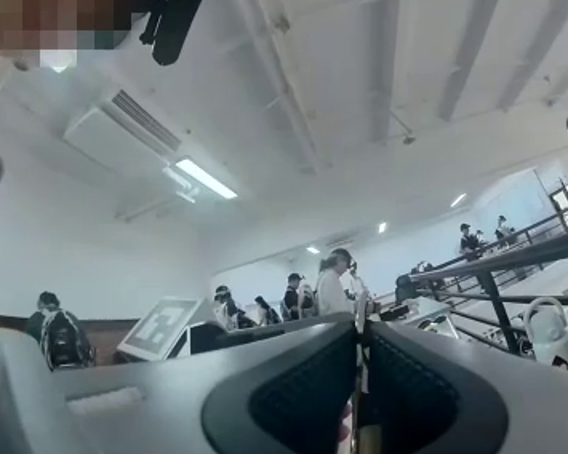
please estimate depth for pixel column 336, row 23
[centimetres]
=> Maybe 195.2 cm.
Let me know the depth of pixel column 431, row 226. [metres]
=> 3.690 m, roughly.
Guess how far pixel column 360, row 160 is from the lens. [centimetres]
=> Around 392.1 cm.
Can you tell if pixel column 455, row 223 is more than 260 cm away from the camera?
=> Yes.
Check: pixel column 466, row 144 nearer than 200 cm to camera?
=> No.
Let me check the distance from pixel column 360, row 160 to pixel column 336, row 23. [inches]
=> roughly 92.2 in
